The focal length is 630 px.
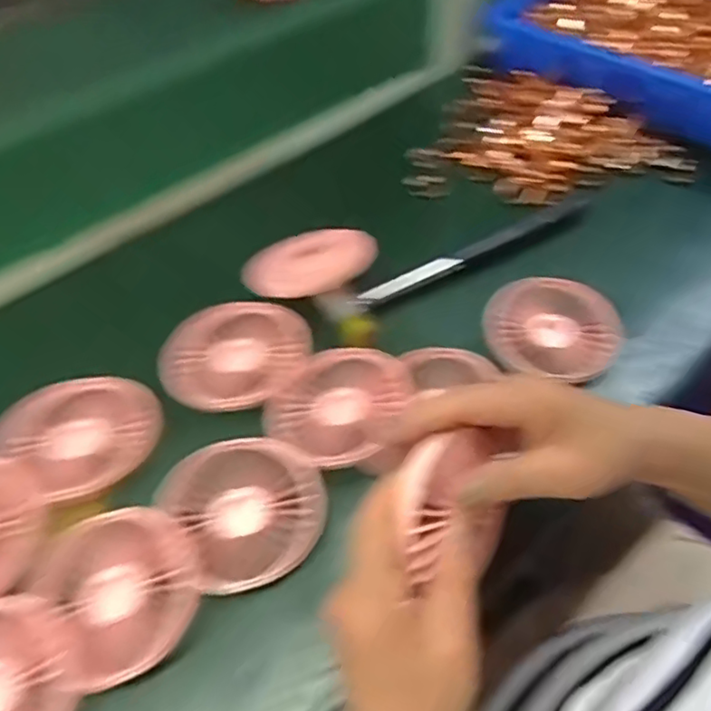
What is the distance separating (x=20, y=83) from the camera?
0.887 m

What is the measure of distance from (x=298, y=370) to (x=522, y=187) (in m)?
0.270

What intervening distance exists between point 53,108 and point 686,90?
803mm

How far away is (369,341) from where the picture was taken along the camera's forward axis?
0.461 meters

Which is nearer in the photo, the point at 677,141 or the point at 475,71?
the point at 677,141

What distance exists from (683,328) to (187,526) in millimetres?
436

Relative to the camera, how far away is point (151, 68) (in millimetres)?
899

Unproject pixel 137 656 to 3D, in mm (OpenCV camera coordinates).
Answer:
(-111, 156, 344)

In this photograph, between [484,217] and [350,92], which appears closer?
[484,217]

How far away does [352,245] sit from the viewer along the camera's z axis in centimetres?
48.2

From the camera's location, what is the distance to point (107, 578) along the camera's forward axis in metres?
0.362

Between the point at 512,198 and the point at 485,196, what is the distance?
0.024 meters

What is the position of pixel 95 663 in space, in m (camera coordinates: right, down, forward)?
(-0.131, 0.158, 0.343)

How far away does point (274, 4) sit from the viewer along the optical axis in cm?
82.8

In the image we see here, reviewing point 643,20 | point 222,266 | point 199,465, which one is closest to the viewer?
point 199,465

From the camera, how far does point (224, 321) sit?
0.468 m

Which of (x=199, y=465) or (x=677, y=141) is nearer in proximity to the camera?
(x=199, y=465)

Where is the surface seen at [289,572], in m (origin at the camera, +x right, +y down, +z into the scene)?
(-0.036, 0.124, 0.369)

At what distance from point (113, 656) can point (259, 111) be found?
2.564ft

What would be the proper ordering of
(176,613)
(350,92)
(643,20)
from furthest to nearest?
(350,92), (643,20), (176,613)

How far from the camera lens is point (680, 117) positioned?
1.848 feet

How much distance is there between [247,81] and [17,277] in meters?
0.482

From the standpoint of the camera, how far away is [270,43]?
86.3 centimetres
